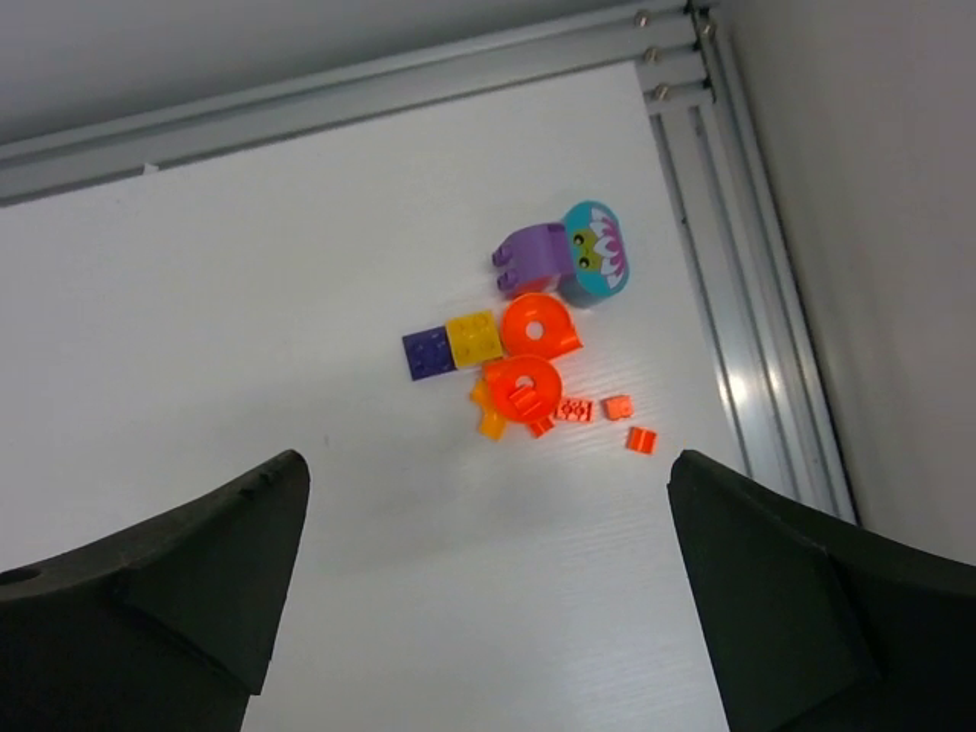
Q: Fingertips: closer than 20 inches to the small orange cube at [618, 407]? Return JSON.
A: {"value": true}
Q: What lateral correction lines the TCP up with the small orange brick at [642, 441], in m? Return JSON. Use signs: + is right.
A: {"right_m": 0.10}
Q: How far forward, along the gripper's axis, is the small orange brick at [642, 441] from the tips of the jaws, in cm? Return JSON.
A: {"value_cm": 15}
